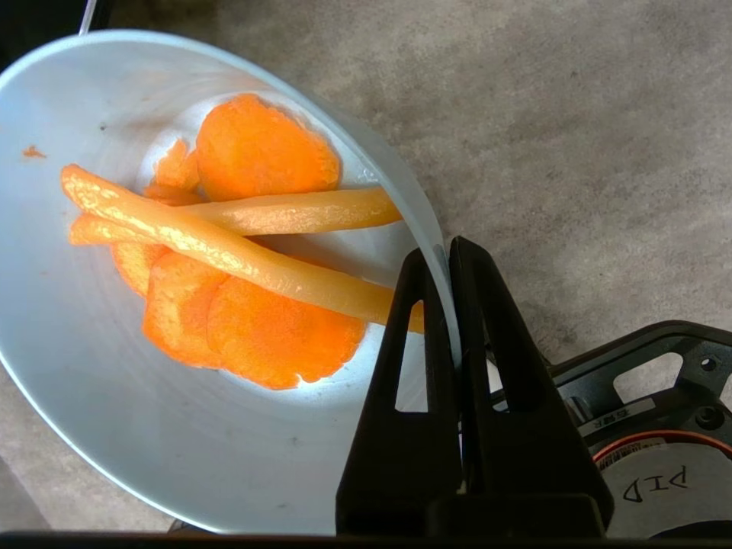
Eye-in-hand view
Where along the depth axis is the spot at pixel (610, 143), counting from the camera in centimeters? Round it. Number only.

65

Distance from camera to the spot at pixel (109, 510) minus distance to the spot at pixel (669, 55): what is it in centimeters? Round it. Number only.

48

Depth of the spot at pixel (566, 309) from the viewer in centimeters? Round it. Number only.

74

Estimate how far from the lens the spot at pixel (603, 211) is. (Unit: centimeters) Round it. Number only.

68

